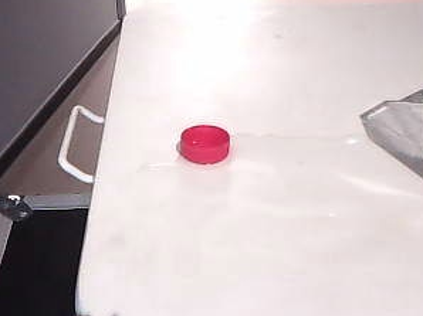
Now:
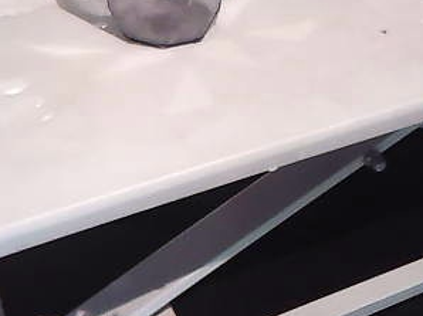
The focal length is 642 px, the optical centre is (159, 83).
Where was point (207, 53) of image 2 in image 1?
out of view
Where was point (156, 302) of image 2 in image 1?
out of view
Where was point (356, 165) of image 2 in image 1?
out of view
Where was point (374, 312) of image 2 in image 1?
out of view
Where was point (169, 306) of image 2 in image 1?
out of view
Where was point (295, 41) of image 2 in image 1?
out of view
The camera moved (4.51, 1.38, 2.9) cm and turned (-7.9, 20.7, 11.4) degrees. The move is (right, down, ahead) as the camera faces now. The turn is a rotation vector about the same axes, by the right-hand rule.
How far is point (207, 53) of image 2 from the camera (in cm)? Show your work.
Match in image 1: out of view, so can't triangulate
Depth by eye: about 38.3 cm
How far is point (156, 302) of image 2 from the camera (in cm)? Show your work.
Match in image 1: out of view, so can't triangulate
Depth by eye: about 49.6 cm
